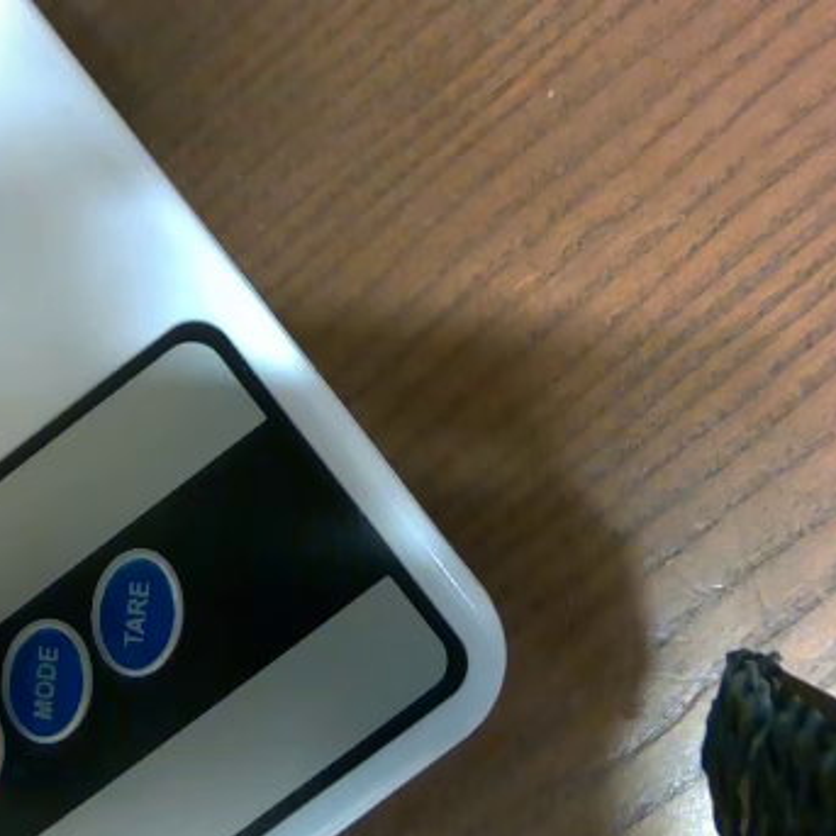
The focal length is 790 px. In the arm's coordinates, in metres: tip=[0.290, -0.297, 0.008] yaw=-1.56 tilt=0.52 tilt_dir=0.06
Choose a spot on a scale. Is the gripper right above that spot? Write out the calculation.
Scale: pixel (64, 503)
Going straight down, the gripper lands at: (329, 716)
Gap right in the image ≈ -0.032 m
Gap up in the image ≈ 0.025 m
Image right, in the arm's axes = (cos(yaw), sin(yaw)) = (cos(-1.56), sin(-1.56)) = (0.011, -1.000)
Image up, in the arm's axes = (-sin(yaw), cos(yaw)) = (1.000, 0.011)
Move = gap right × image right + gap up × image up = -0.032 × (0.011, -1.000) + 0.025 × (1.000, 0.011) = (0.025, 0.032) m
Goal = tip + move = (0.290, -0.297) + (0.025, 0.032) = (0.315, -0.265) m
Length of the move = √(0.025² + 0.032²) = 0.041 m
Lined up (within 0.02 m)? 0.041 ≥ 0.02, so no
